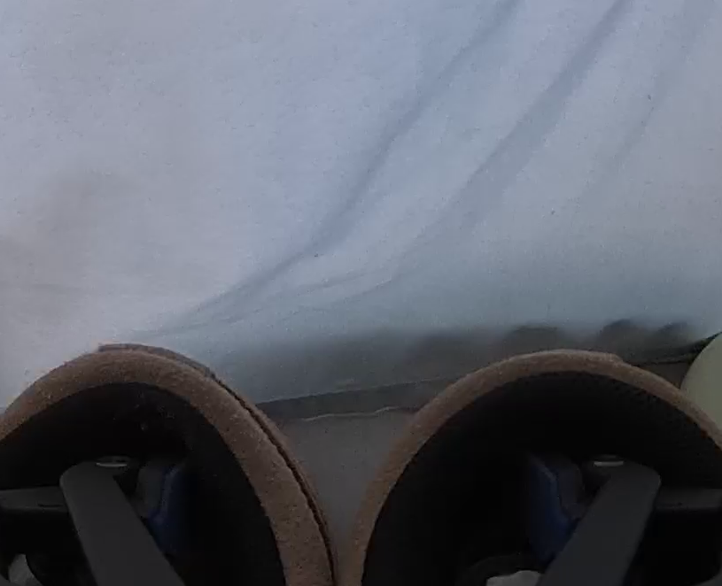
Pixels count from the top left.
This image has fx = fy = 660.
Q: Work out how far the spot at column 237, row 59 is from the camera's viewpoint. (in m) Round it. Answer in a sentence.
A: From the lens, the spot at column 237, row 59 is about 0.11 m away.
Q: What's the range from the camera to the spot at column 146, row 9? (in m) Round it. Answer in a sentence.
A: Seen from the camera, the spot at column 146, row 9 lies at a depth of 0.10 m.
Q: Of the spot at column 669, row 304 and the spot at column 589, row 73, which lies nearer to the camera? Answer in a sentence.
A: When the spot at column 669, row 304 and the spot at column 589, row 73 are compared by distance to the camera, the closer is the spot at column 589, row 73.
Q: how far away is the spot at column 124, row 502 from the camera in this shot
(in m) Round it. Answer in a sentence.
A: The distance between the camera and the spot at column 124, row 502 comes out to 0.08 m.
Q: Order the spot at column 704, row 72 and the spot at column 392, row 326 by distance to the camera: which is closest? Answer in a sentence.
A: The spot at column 704, row 72 and the spot at column 392, row 326 differ in depth, and the closer of them is the spot at column 704, row 72.
Q: Give me the direct distance from the spot at column 589, row 73 to the spot at column 124, row 502. (in m) Round it. Answer in a sentence.
A: The estimated distance from the spot at column 124, row 502 to the spot at column 589, row 73 is 0.11 m.
